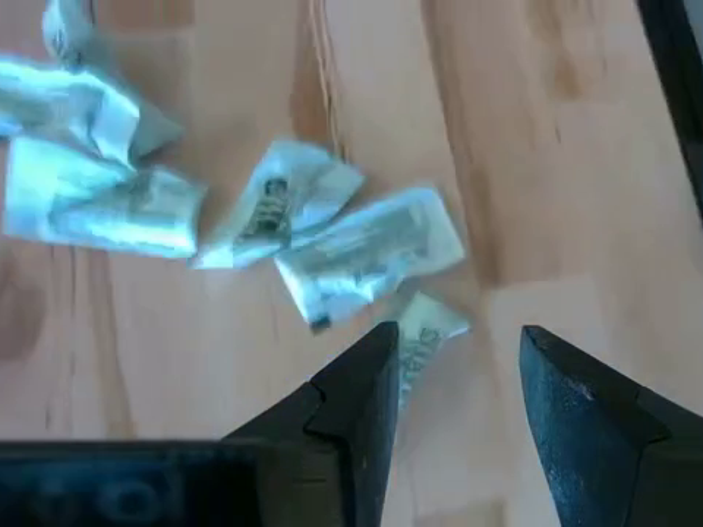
The packet at x=79, y=202 is at a depth of 160 mm.
Side to side, the width of the packet at x=79, y=202 is about 29 mm.
